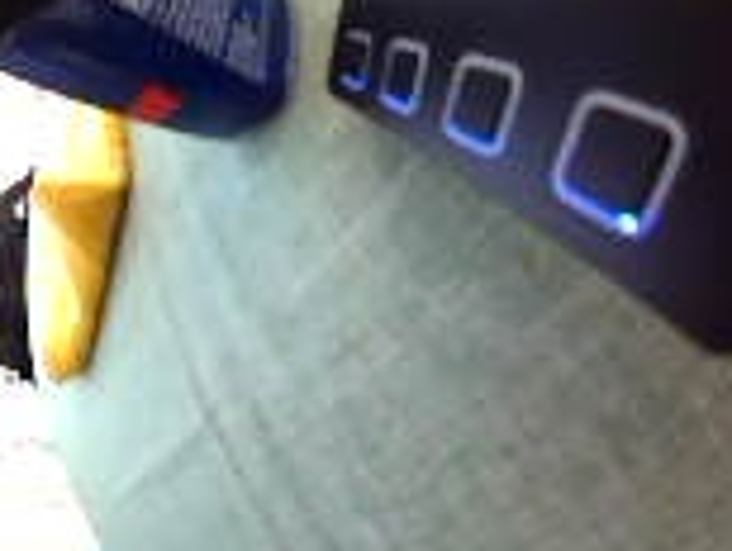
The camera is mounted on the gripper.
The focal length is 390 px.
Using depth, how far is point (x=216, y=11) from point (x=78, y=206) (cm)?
14.5
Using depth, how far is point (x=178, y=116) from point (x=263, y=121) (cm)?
3.2
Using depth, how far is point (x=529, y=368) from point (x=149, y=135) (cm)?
20.5
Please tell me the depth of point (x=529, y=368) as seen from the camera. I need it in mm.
78
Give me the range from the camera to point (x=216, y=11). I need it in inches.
3.6
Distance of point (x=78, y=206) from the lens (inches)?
6.8
